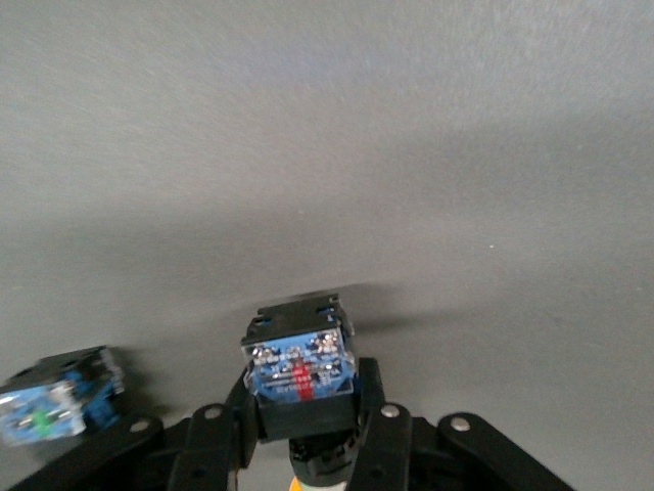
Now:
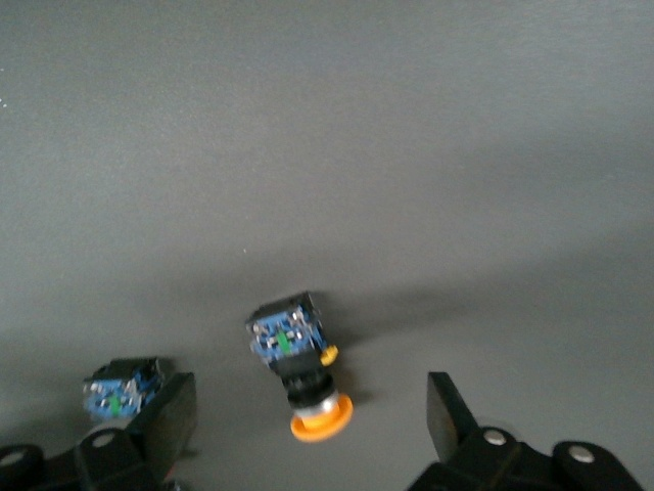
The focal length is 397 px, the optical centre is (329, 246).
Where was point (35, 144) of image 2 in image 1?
out of view
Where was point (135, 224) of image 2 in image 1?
out of view
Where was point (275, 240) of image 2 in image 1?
[58, 278]
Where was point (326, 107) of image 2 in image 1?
[120, 108]
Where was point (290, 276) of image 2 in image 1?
[80, 325]
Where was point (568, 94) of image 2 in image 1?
[448, 131]
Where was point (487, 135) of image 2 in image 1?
[339, 173]
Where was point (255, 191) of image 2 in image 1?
[28, 211]
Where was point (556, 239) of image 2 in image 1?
[421, 316]
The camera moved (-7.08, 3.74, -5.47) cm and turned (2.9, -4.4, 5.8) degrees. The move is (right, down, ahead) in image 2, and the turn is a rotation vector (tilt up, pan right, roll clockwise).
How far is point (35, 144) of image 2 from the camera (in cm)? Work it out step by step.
Match in image 1: out of view, so can't triangulate
Depth ≈ 23.1 cm
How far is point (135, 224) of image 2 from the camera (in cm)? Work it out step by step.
Match in image 1: out of view, so can't triangulate
Depth ≈ 23.8 cm
